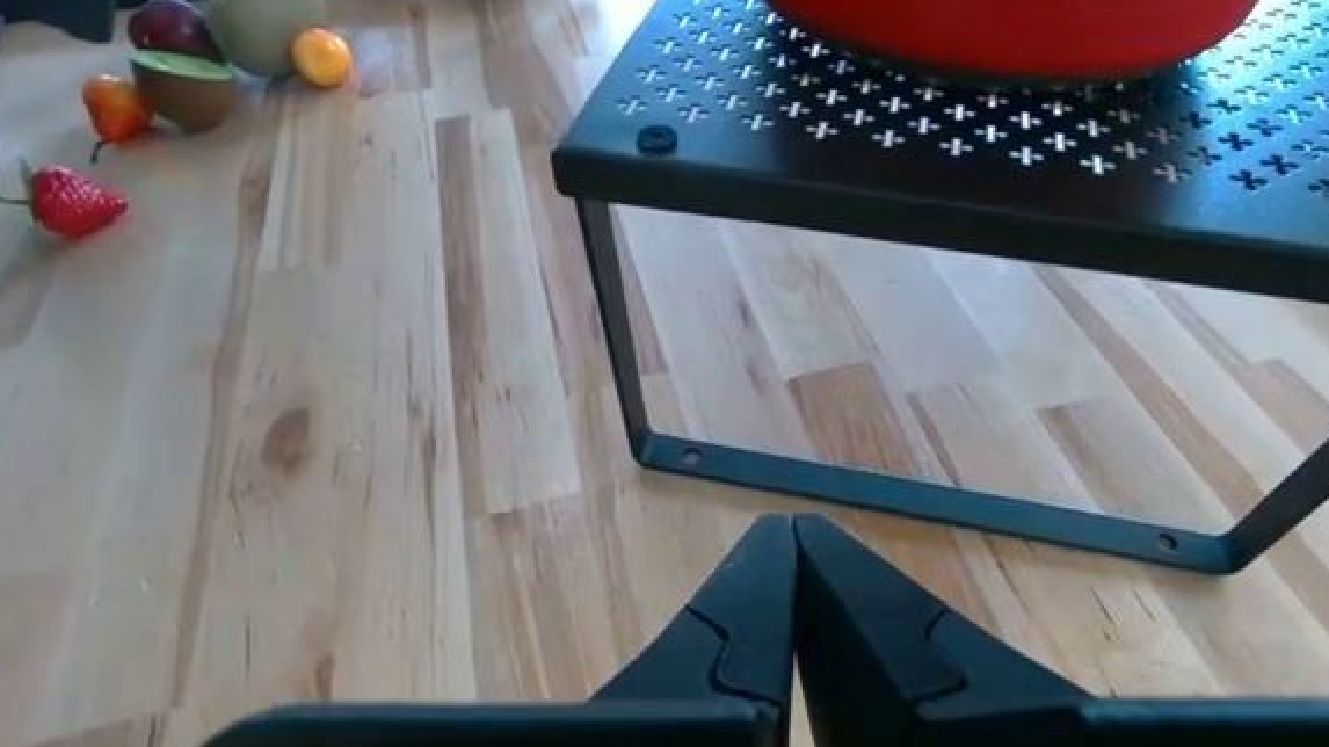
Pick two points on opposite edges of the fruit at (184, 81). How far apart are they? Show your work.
Real size ≈ 3.8 cm
Opposite edges: (173, 120), (192, 56)
Size in the image = sqrt((192 - 173)^2 + (120 - 56)^2) = 67 px
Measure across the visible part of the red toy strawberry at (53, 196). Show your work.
Real size ≈ 2.9 cm
Opposite edges: (40, 223), (67, 169)
Size in the image = sqrt((67 - 40)^2 + (223 - 169)^2) = 60 px
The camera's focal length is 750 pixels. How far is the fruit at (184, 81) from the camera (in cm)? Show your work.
Distance from the camera = focal length * real size / size in the image = 750 * 3.8 / 67 = 42.5 cm
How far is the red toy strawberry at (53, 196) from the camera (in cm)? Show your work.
Distance from the camera = focal length * real size / size in the image = 750 * 2.9 / 60 = 36.2 cm
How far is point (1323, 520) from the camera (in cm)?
26.5
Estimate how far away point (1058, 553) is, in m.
0.258
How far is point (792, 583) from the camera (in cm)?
8.1
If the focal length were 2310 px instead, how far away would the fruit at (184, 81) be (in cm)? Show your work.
Distance from the camera = focal length * real size / size in the image = 2310 * 3.8 / 67 = 131.0 cm
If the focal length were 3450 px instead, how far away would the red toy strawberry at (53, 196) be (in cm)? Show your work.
Distance from the camera = focal length * real size / size in the image = 3450 * 2.9 / 60 = 166.8 cm
